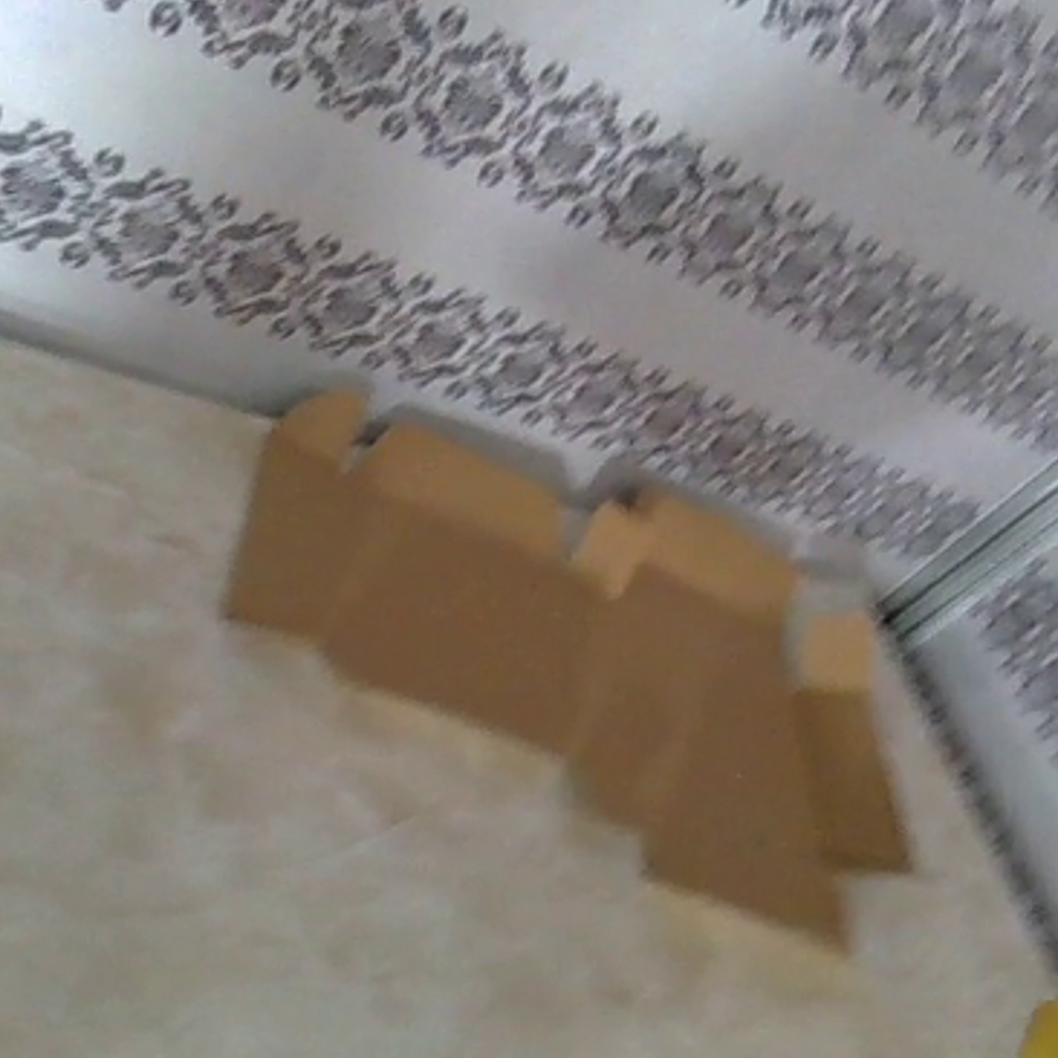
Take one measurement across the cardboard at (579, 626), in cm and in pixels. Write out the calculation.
True size ~ 44.8 cm
Edges: (272, 435), (898, 825)
Apparent size = sqrt((898 - 272)**2 + (825 - 435)**2) = 738 px
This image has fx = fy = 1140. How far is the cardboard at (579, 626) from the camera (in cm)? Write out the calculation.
Distance = focal length * true size / apparent size = 1140 * 44.8 / 738 = 69.2 cm
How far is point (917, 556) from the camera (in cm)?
93.8
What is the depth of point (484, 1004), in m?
0.498
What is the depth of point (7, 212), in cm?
56.5
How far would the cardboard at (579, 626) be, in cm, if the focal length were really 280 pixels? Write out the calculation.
Distance = focal length * true size / apparent size = 280 * 44.8 / 738 = 17.0 cm
